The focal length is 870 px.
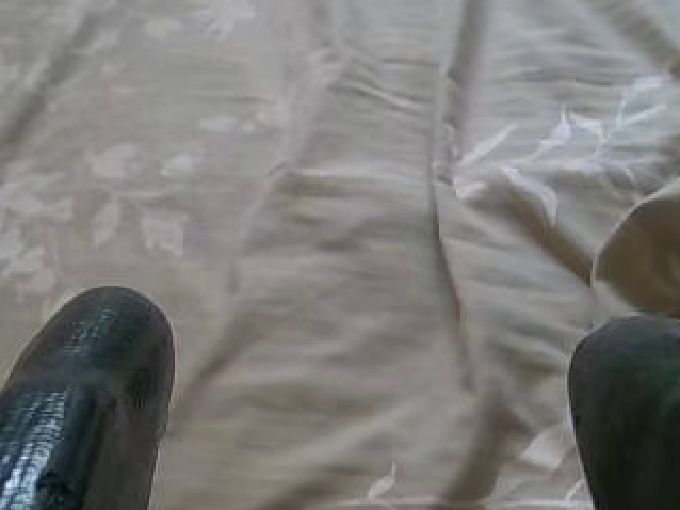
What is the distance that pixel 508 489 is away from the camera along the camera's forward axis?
42.4 cm

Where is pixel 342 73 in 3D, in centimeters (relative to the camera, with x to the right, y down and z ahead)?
(0.0, -12.6, 60.7)

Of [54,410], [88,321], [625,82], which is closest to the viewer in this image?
[54,410]

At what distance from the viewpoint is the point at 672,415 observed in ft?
0.25

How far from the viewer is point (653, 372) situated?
8.5 cm

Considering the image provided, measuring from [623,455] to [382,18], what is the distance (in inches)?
22.77

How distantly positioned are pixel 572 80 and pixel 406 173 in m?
0.13

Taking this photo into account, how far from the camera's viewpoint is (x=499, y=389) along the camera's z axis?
1.482 feet

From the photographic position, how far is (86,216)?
57.2 centimetres

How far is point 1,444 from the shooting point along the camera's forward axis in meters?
0.07

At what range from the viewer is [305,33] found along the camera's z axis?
0.64m

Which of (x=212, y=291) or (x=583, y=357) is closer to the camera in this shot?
(x=583, y=357)

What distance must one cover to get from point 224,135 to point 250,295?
13.5 cm

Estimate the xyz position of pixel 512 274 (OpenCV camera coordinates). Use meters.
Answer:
(0.097, 0.012, 0.489)

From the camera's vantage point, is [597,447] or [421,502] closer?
[597,447]

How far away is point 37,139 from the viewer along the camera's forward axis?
0.62m

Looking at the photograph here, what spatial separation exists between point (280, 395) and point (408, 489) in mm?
91

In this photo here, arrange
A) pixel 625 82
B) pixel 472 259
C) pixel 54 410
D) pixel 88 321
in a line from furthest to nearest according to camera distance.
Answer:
pixel 625 82 → pixel 472 259 → pixel 88 321 → pixel 54 410

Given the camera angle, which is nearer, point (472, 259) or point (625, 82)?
point (472, 259)

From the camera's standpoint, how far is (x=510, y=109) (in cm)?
56.4

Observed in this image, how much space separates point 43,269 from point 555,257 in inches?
12.71

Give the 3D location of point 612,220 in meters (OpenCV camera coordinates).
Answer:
(0.155, -0.019, 0.497)

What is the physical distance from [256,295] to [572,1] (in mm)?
313
